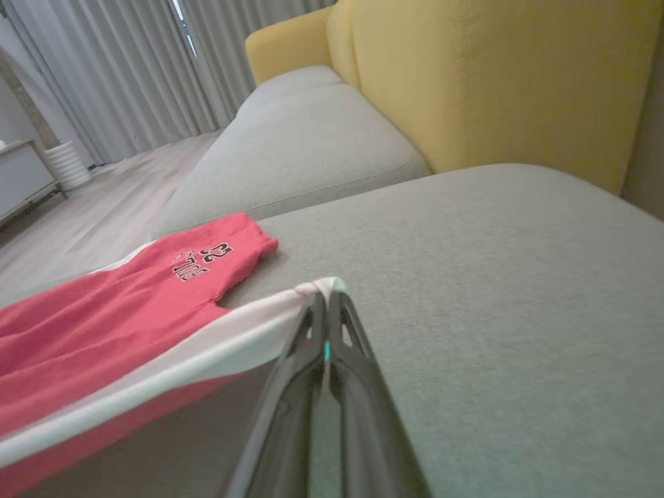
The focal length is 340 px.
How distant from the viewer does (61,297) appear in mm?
315

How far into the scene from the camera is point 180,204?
0.695 meters

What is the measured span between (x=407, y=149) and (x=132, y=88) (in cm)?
366.5

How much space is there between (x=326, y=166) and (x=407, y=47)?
27.9 cm

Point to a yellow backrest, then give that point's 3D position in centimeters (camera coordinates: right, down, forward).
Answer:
[502,84], at (24.4, -23.6, 50.8)

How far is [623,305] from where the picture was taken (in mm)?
218

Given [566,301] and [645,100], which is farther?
[645,100]

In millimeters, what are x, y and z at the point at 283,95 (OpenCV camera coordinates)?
(-211, -667, 1538)

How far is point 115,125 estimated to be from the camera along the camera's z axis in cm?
348.3

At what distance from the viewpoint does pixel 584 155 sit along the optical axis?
1.829 feet

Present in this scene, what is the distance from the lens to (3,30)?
9.425 feet

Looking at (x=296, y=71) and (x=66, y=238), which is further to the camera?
(x=296, y=71)

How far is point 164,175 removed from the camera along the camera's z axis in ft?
8.210

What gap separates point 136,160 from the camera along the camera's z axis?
331.1 centimetres

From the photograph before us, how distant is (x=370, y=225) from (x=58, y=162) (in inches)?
135.93

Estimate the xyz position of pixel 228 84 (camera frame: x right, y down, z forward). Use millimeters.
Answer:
(-1004, -1598, 3402)

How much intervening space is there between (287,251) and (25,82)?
4.080 metres

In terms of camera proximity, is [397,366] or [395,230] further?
[395,230]
